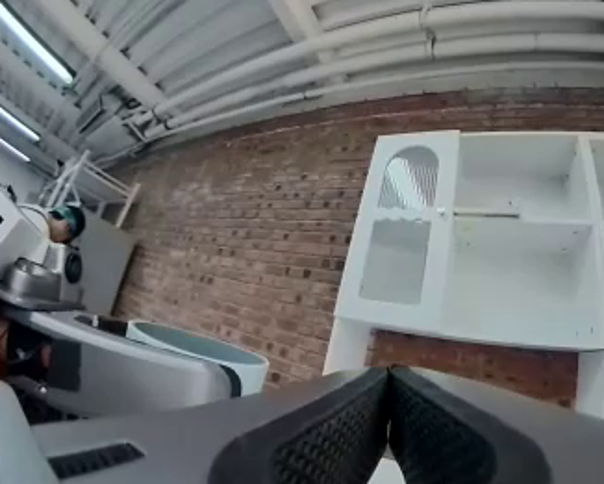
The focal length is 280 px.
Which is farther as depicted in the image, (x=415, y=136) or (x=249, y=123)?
(x=249, y=123)

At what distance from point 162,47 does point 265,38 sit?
1047 millimetres

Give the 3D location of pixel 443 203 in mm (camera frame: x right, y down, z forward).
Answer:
(388, -107, 700)

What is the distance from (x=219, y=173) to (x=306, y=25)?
3.786 feet

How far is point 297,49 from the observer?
135.0 centimetres

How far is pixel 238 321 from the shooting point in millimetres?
1406

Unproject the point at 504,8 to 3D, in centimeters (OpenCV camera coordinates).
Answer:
(74.1, -95.8, 70.2)

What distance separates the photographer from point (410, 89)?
4.457 ft

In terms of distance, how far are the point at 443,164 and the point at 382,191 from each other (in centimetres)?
21.1

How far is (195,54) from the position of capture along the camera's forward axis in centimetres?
209.4

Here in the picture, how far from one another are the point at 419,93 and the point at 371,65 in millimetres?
326

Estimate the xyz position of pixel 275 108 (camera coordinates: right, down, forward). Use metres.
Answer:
(-0.229, -0.948, 1.949)

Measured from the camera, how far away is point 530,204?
74.7cm

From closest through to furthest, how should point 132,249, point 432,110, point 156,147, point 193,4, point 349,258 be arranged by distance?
point 349,258 < point 432,110 < point 193,4 < point 132,249 < point 156,147

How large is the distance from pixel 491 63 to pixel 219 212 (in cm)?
177.8

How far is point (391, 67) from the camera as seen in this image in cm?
127.5

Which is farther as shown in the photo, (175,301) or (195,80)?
(195,80)

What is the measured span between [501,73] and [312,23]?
1.143 m

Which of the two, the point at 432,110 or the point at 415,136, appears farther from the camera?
the point at 432,110

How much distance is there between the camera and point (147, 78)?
2.545 meters

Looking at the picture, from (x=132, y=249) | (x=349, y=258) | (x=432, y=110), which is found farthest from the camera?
(x=132, y=249)

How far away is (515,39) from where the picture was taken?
0.792 m

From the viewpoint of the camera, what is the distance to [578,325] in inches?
20.08
